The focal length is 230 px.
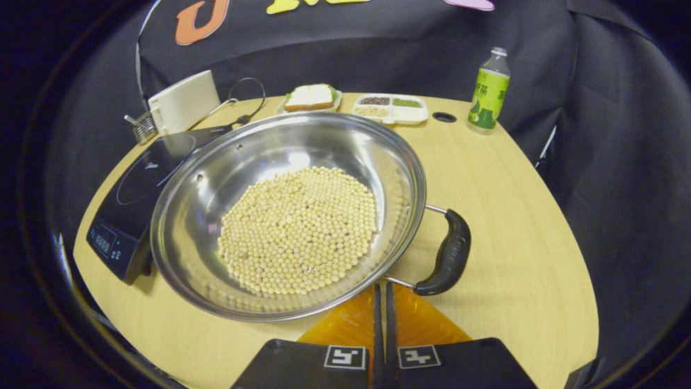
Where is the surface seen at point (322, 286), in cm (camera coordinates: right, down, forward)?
(-2.1, 8.4, 16.9)

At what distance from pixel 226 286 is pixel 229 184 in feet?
0.476

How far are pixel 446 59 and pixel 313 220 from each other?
68.5cm

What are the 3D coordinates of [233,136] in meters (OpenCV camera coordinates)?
(-0.148, -0.084, 0.262)

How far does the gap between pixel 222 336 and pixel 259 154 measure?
24.1 centimetres

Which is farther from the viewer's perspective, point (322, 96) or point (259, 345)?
point (322, 96)

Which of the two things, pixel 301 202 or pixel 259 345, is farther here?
pixel 301 202

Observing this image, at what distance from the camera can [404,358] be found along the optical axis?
0.189 feet

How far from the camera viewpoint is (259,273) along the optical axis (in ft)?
0.596

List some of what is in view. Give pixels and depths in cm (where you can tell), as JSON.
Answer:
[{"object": "green bottle", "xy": [488, 92], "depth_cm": 31.3}, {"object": "dark loop handle", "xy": [447, 259]}, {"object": "divided white tray", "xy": [392, 108], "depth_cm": 44.2}, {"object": "sandwich", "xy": [308, 98], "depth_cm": 47.4}, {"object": "wooden tabletop", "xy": [525, 235], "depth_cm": 19.5}, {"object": "induction cooktop", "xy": [133, 193]}]

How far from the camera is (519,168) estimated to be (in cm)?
28.7

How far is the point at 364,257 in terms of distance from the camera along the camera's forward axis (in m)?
0.186

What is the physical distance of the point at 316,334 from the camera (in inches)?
3.42

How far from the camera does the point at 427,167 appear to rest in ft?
0.995

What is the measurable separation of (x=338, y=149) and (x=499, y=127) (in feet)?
1.275

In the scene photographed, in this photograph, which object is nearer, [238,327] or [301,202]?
[238,327]

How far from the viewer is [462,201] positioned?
0.248 metres

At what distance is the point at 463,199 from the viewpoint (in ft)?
0.821
